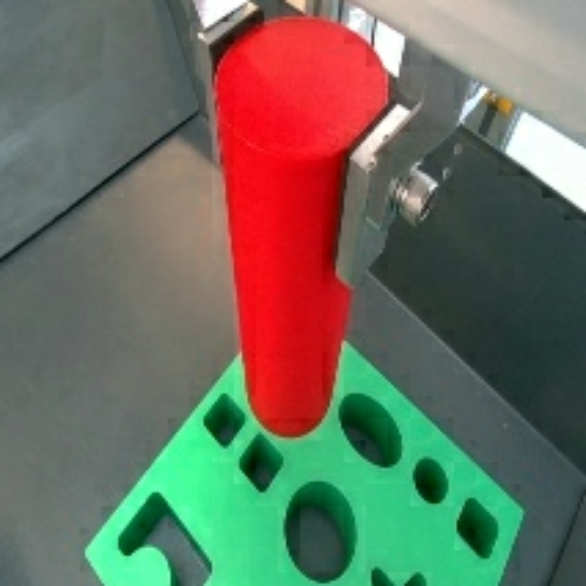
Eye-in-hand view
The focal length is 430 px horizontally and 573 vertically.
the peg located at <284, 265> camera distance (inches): 5
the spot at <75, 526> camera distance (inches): 13
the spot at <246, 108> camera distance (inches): 5
